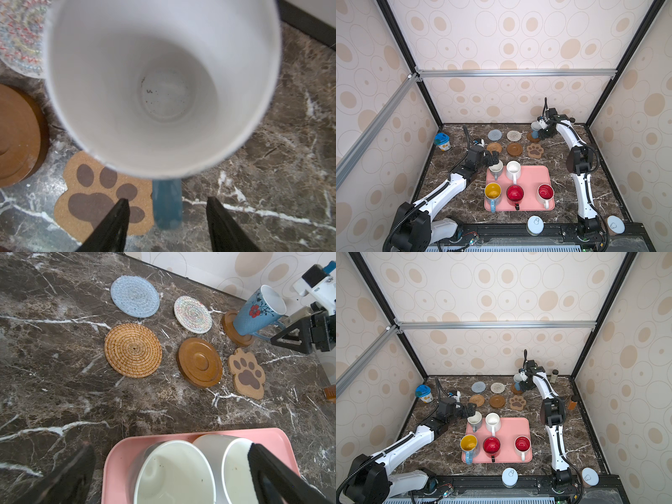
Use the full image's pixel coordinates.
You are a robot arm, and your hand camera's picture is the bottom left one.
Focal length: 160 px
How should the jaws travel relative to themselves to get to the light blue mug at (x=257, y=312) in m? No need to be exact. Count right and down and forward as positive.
(0.20, -0.03, 0.31)

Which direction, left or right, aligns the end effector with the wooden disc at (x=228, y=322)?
right

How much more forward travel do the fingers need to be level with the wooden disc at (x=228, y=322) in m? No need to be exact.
0.37

